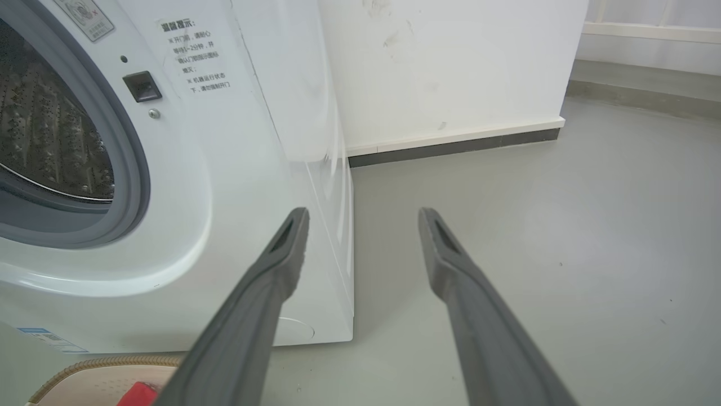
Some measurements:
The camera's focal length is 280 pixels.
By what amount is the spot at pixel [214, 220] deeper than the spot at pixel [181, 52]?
10.2 cm

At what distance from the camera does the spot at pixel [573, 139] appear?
89.2 cm

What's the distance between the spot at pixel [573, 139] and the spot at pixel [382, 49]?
68.7 cm

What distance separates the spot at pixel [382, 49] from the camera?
74.4 cm

